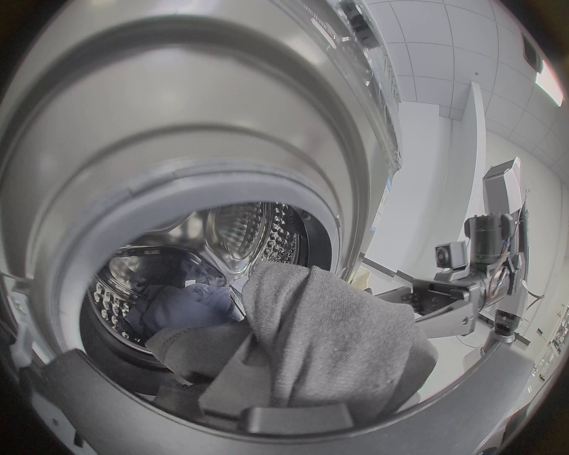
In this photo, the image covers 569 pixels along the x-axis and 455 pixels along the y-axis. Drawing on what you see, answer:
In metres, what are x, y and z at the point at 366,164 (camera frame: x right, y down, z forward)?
(0.099, -0.076, 0.165)

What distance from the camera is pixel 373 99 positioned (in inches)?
4.70

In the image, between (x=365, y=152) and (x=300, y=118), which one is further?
(x=365, y=152)

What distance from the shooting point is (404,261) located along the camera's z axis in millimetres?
1983

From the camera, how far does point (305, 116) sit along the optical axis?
0.093 m

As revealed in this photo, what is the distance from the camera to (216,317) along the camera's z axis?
0.323 metres

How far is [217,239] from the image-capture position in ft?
1.289

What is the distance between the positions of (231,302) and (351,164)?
46.4cm

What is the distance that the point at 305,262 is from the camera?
25.4cm

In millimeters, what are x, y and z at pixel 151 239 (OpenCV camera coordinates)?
(-300, 28, 279)

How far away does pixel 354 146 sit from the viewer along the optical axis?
13.7 cm

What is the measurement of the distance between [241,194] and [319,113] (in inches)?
3.38

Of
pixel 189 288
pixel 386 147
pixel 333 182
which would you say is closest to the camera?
pixel 333 182

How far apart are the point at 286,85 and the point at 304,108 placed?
21 mm

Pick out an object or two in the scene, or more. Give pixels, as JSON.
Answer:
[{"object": "grey garment", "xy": [332, 338]}]

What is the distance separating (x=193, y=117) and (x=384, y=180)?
289mm

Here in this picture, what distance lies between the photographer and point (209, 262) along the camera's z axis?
0.407 m

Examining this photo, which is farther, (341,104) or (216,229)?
(216,229)
